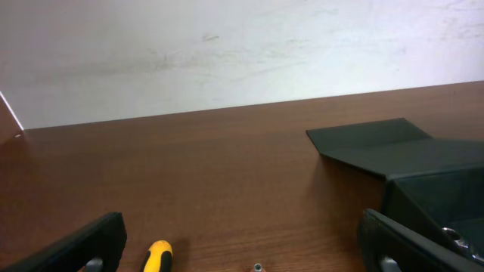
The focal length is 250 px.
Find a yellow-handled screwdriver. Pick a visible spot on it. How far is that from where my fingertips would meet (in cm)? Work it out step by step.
Where the fingertips would meet: at (240, 223), depth ≈ 9.5 cm
Yellow-handled screwdriver: at (163, 250), depth ≈ 24.9 cm
Forward = object depth - fingertip depth = 24.9 - 9.5 = 15.4 cm
Right of the fingertips ≈ -8.0 cm
Down from the fingertips ≈ 8.2 cm
Total distance = √(forward² + right² + down²) = √(15.4² + (-8.0)² + 8.2²) = 19.2 cm
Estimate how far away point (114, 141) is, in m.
0.528
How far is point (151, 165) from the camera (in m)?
0.437
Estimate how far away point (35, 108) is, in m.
0.603
